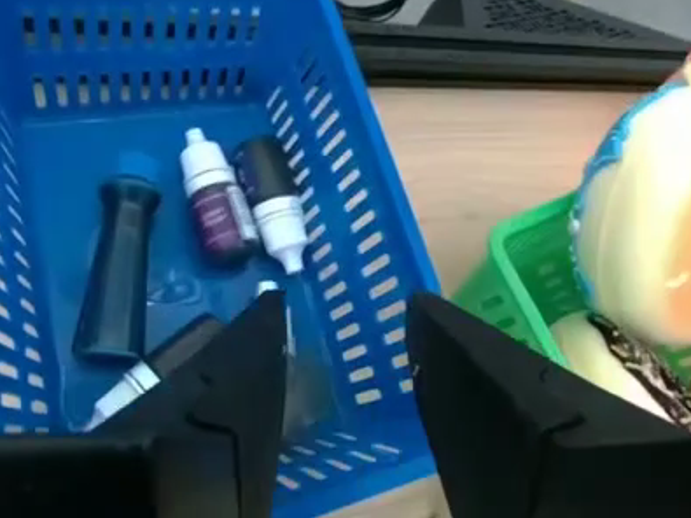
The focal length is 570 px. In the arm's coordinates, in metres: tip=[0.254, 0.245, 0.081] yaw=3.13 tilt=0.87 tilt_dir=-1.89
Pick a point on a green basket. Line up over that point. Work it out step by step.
Green basket: at (522, 293)
Where the gripper would land: (237, 382)
Offset right in the picture ~ 0.066 m
Offset up in the picture ~ 0.019 m
Picture right, in the arm's axes = (cos(yaw), sin(yaw)) = (cos(3.13), sin(3.13)) = (-1.000, 0.012)
Picture up, in the arm's axes = (-sin(yaw), cos(yaw)) = (-0.012, -1.000)
Move = offset right * picture right + offset up * picture up = 0.066 * (-1.000, 0.012) + 0.019 * (-0.012, -1.000) = (-0.066, -0.018) m
Target = tip + move = (0.254, 0.245) + (-0.066, -0.018) = (0.188, 0.227) m
Distance to move = sqrt((-0.066)**2 + (-0.018)**2) = 0.068 m
Lined up before the move (within 0.02 m)? 0.068 >= 0.02, so no
